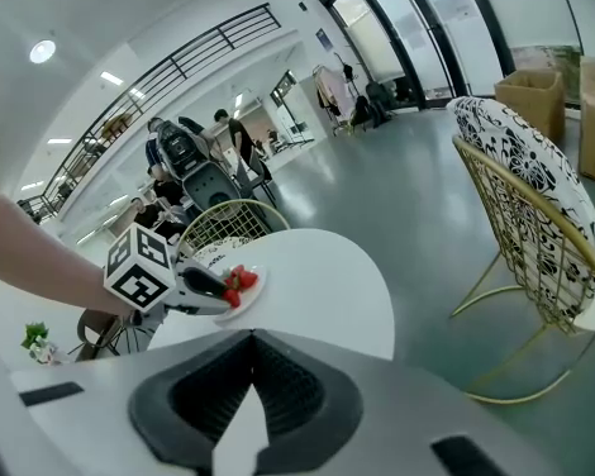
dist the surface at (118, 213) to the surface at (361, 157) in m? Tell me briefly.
~5.40 m
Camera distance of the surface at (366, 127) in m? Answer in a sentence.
The surface at (366, 127) sits about 3.40 m away.
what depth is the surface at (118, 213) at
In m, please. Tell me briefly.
3.45 m.
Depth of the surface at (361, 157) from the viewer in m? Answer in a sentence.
That's 2.57 m.
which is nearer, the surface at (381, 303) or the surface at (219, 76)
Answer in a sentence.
The closer one is the surface at (381, 303).
